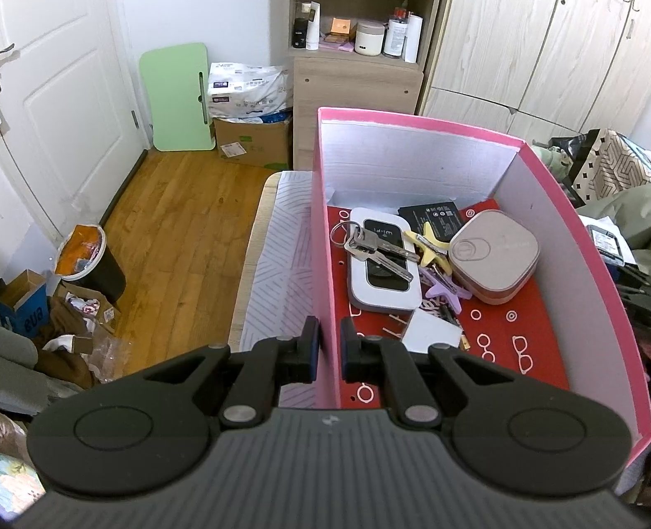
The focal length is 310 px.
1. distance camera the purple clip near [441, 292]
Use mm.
Somewhere near 239 millimeters.
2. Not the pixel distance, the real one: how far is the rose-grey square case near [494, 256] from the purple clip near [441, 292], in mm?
I get 56 millimeters.
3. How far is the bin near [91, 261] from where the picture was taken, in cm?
Roughly 78.2 centimeters.
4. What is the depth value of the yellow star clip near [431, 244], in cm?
It's 26.0 centimeters away.
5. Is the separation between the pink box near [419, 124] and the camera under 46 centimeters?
yes
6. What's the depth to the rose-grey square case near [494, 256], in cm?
23.2 centimeters.
